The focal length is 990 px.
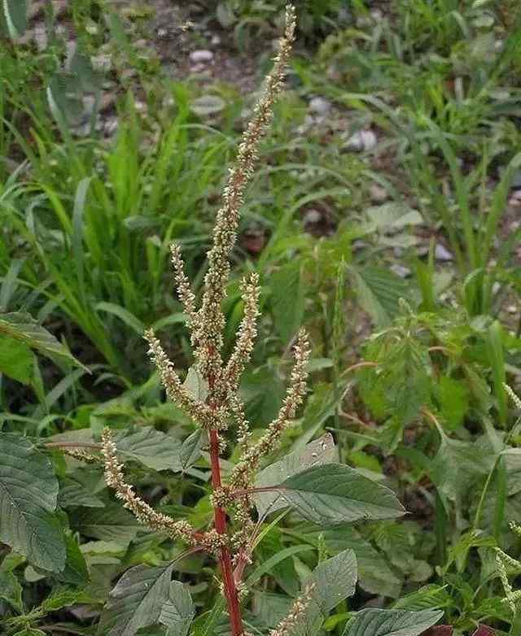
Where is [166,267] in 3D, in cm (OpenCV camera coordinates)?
(-23, -12, 246)

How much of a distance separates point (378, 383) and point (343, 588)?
2.04ft

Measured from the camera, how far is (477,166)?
2.94 meters

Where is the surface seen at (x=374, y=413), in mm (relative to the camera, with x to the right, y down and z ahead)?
(205, 172, 1787)

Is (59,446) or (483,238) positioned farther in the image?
(483,238)

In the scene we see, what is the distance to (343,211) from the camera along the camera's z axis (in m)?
2.78

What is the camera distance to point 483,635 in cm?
116

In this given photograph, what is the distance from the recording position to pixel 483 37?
3.15 m

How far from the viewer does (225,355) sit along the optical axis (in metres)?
2.27

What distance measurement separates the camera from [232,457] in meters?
1.70

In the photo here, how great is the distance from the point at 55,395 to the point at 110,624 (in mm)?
1004

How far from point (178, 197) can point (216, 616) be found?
4.95ft

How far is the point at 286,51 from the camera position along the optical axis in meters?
0.95

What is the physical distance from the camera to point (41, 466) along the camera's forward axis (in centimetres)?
121

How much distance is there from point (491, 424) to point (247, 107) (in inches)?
63.2

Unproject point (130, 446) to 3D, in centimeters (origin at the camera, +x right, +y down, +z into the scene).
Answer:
(-18, 18, 139)

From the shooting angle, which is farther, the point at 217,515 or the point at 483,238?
the point at 483,238

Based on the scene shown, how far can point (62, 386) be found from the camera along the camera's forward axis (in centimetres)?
213

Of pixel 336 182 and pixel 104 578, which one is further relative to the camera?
pixel 336 182

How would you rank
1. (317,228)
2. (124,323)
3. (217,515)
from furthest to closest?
(317,228) > (124,323) > (217,515)

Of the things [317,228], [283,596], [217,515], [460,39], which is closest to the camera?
[217,515]

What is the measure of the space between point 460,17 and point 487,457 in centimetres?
197

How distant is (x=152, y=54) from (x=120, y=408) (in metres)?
1.43
